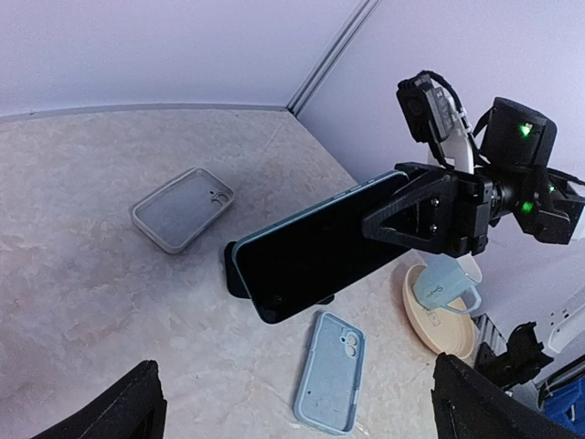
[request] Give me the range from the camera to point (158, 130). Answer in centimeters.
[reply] Approximately 47.2 cm.
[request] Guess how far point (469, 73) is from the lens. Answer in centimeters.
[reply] 58.2 cm.
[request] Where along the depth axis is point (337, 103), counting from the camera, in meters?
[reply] About 0.803 m from the camera.
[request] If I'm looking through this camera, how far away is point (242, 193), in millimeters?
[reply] Estimated at 485 mm.
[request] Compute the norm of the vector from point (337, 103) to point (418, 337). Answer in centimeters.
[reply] Close to 59.7 cm.
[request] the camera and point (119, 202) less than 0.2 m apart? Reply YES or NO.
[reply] NO
